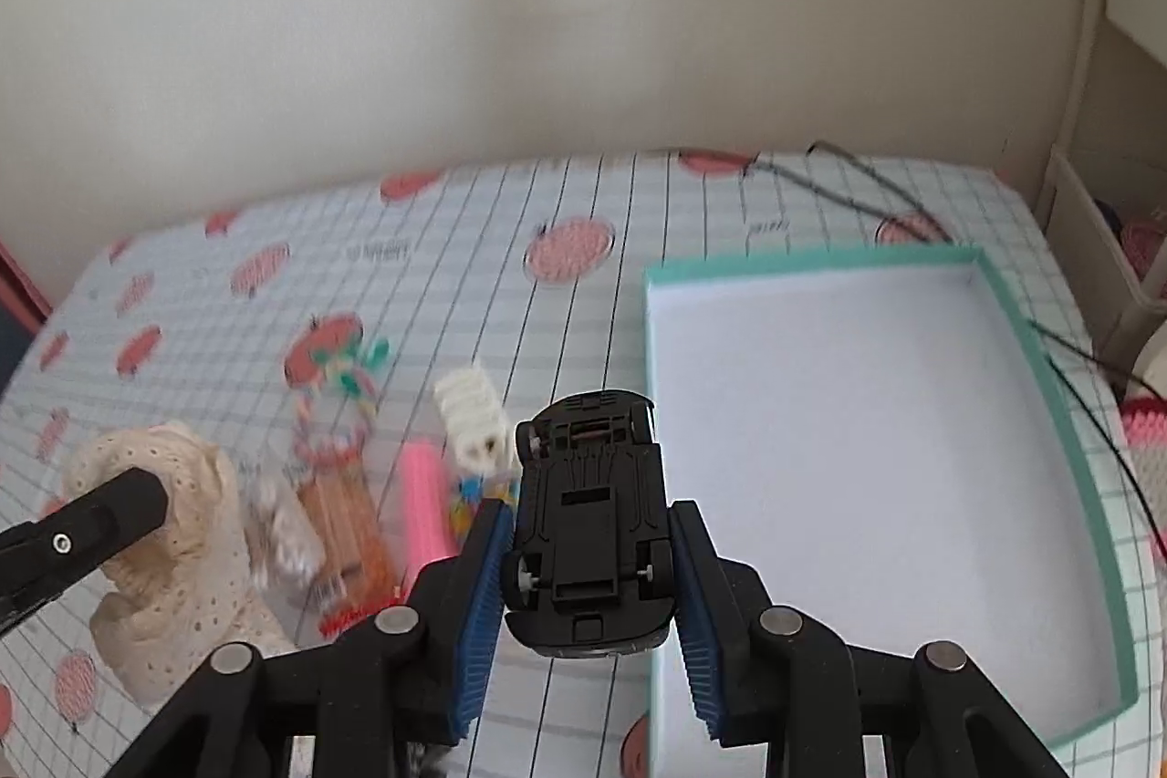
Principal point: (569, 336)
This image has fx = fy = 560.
Estimate the offset from the camera to the black toy car in cm, expressed along x forward, y left, z up.
Answer: (11.4, -0.2, -3.1)
where is the pink hair roller relative to the camera? answer as x, y, z in cm, using x forward, y left, z up.
Answer: (27.0, 7.9, -7.1)
